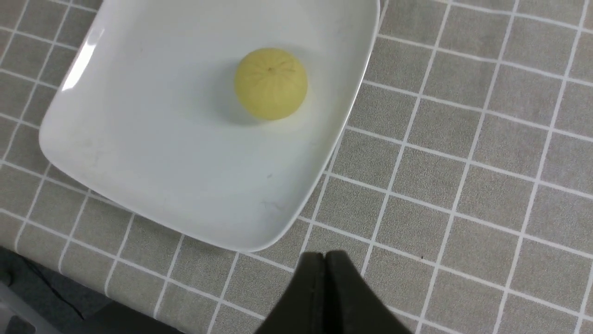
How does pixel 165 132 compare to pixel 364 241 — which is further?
pixel 165 132

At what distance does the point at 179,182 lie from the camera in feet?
1.150

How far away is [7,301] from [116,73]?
36.2cm

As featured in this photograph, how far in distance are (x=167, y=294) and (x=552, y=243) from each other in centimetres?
29.4

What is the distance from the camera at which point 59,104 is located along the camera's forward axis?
0.364 m

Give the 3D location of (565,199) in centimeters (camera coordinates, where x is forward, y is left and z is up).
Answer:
(30.2, -18.6, -1.8)

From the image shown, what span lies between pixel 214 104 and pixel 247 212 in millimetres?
98

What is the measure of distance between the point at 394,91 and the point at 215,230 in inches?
7.12

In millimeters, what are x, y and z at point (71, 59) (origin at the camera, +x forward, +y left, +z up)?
(397, 220, 109)

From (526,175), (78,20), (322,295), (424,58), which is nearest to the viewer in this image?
(322,295)

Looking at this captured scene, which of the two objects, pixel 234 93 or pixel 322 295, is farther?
pixel 234 93

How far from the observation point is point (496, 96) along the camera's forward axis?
32.2cm

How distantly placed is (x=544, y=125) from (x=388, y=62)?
12.6 centimetres

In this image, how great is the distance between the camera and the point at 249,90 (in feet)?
1.026

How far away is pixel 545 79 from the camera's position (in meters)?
0.319

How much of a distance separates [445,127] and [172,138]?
0.224 m

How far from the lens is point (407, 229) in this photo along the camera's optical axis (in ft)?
1.040

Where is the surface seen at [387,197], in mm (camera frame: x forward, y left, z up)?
(324, -63, -18)

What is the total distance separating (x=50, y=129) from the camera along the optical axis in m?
0.359

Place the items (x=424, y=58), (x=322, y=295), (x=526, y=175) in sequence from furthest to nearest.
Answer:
(x=424, y=58) → (x=526, y=175) → (x=322, y=295)

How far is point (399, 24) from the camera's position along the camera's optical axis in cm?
34.7

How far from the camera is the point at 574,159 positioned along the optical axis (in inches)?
12.01

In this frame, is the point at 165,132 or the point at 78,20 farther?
the point at 78,20
